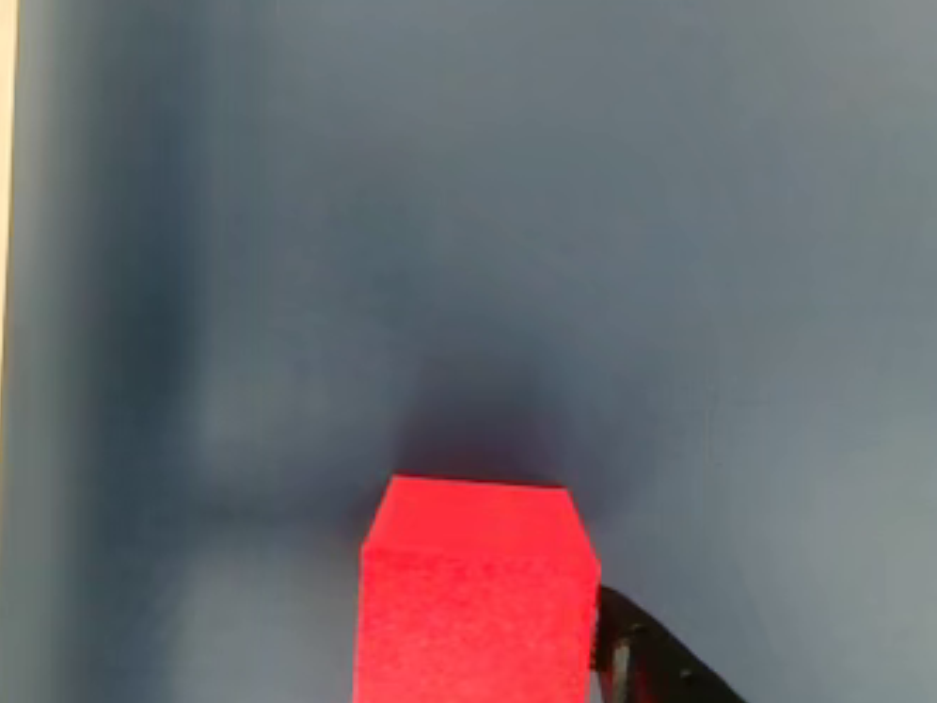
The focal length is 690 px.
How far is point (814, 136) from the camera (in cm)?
13.1
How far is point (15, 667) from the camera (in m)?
0.145
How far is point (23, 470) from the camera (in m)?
0.141
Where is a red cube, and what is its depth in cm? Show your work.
Pixel: (481, 571)
Edge pixels: (360, 623), (591, 640)
Span in pixels = sqrt((591 - 360)^2 + (640 - 623)^2) = 232 px
True span: about 3.4 cm
Distance = focal length * true span / span in pixels = 690 * 3.4 / 232 = 10.1 cm
